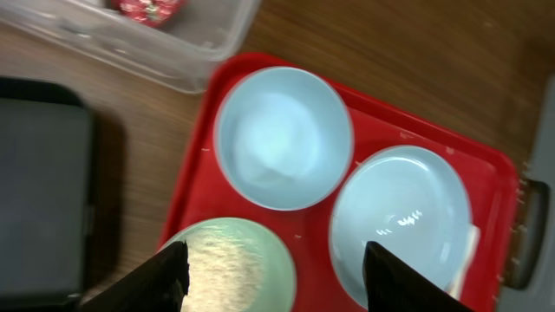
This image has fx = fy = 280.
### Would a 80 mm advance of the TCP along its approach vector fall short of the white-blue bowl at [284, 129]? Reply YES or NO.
YES

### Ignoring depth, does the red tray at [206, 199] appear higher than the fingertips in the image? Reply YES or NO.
YES

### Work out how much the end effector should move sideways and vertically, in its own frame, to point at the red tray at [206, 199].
66 mm to the left and 79 mm down

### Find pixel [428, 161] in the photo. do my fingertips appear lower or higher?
lower

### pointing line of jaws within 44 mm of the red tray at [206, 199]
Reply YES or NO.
NO

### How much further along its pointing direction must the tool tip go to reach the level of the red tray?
147 mm

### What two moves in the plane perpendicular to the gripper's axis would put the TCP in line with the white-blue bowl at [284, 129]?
6 mm to the right and 27 mm down

